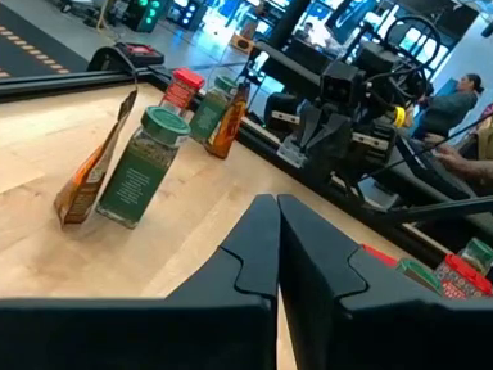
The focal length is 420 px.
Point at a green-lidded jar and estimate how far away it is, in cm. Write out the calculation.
Position in the image: (150, 149)
Opposite edges: (114, 219), (172, 112)
Apparent size = √((172 − 114)² + (219 − 112)²) = 122 px
Actual size ≈ 11.2 cm
Distance = focal length × actual size ÷ apparent size = 420 × 11.2 ÷ 122 = 38.6 cm
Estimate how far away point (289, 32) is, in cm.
117.0
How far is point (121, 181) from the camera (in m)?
0.378
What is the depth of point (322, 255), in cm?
7.2
